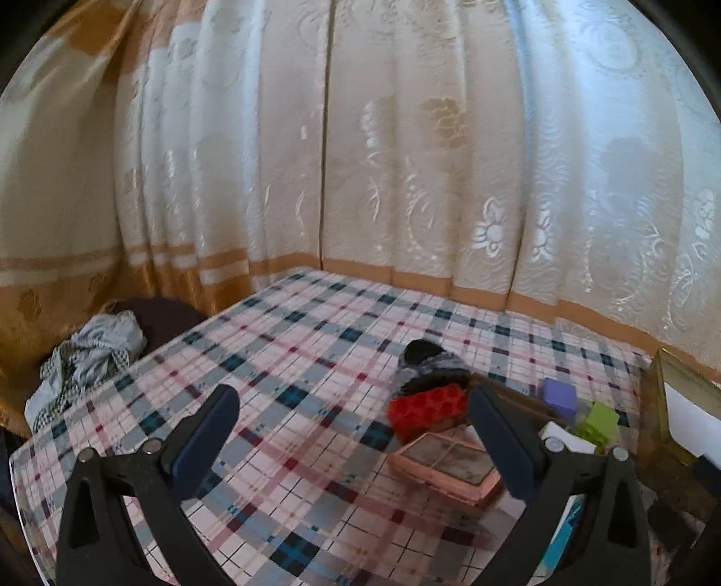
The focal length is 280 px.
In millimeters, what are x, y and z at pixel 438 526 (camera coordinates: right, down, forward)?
(54, 136, 126)

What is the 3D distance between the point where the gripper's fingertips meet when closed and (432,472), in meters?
0.078

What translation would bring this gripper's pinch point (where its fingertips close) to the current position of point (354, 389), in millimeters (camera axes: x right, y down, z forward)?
(2, 38, 111)

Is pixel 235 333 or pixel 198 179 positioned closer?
pixel 235 333

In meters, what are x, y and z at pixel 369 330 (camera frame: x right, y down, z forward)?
(0.020, 0.026, 0.325)

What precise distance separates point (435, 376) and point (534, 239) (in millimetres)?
235

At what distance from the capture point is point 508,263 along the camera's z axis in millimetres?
332

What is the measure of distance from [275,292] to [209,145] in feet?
1.133

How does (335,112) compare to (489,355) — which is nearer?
(489,355)

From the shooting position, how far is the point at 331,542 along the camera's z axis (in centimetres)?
11.9

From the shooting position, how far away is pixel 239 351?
283 millimetres

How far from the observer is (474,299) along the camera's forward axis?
380 millimetres

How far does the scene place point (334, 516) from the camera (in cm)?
13.6

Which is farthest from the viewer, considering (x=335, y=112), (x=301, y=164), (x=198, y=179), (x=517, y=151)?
(x=198, y=179)

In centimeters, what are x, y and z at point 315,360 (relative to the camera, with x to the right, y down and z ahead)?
(-3.8, 5.3, 27.5)

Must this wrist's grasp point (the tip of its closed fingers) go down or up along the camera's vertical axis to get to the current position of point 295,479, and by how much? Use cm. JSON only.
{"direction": "down", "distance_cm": 8.2}

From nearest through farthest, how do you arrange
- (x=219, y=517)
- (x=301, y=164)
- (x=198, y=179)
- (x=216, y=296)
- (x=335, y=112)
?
(x=219, y=517) < (x=335, y=112) < (x=301, y=164) < (x=198, y=179) < (x=216, y=296)

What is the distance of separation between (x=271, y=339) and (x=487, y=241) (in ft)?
1.000

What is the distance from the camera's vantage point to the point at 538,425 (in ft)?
0.574

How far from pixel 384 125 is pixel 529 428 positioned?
394 mm

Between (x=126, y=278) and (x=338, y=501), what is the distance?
40.15 inches

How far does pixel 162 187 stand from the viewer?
0.578m

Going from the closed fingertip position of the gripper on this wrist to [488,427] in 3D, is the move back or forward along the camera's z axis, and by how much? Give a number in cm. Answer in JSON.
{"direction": "back", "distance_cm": 4.6}

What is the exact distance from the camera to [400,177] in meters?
0.354

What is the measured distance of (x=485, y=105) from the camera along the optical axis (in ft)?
0.797

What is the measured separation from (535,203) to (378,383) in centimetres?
28.6
